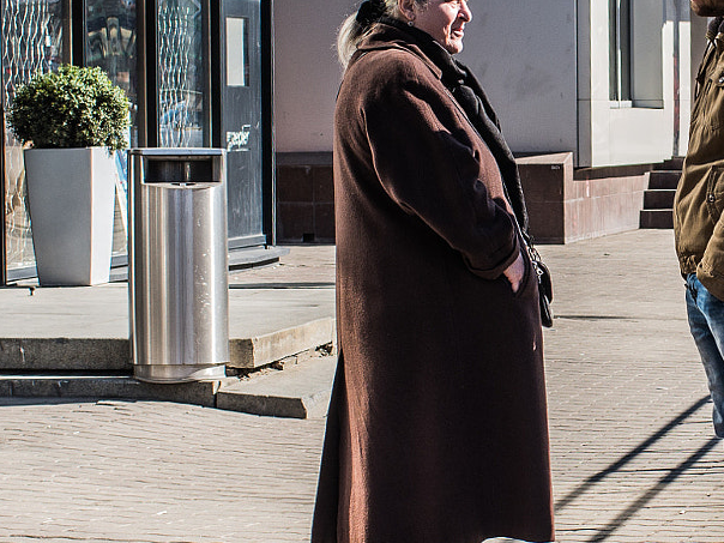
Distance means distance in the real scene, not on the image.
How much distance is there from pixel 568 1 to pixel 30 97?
9.31 m

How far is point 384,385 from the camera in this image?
5.35 m

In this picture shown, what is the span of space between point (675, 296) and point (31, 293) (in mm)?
4810

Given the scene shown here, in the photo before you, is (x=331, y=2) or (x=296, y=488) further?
(x=331, y=2)

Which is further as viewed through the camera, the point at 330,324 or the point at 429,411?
the point at 330,324

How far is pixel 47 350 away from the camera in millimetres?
10306

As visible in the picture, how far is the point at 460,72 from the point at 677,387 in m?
5.37

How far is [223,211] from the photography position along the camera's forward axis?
9.90m

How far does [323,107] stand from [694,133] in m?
17.0

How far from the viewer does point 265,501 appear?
25.1ft

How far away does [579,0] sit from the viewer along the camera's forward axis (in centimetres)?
2141

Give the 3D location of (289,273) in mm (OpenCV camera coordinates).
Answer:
(-529, 17, 15712)

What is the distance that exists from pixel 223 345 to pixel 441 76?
15.4ft

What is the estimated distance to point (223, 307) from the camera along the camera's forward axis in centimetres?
990

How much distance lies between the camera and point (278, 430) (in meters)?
9.26

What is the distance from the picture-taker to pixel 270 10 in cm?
1723

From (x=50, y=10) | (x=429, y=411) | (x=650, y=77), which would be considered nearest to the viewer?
(x=429, y=411)

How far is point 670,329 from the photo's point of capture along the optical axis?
43.0ft

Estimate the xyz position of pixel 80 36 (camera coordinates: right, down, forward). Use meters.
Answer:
(-1.89, -1.59, 14.56)

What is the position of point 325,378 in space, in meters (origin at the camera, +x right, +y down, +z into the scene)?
(-0.18, 0.52, 10.47)

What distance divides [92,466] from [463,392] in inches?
130

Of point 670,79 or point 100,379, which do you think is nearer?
point 100,379

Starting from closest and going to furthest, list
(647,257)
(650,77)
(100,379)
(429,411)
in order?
(429,411) → (100,379) → (647,257) → (650,77)
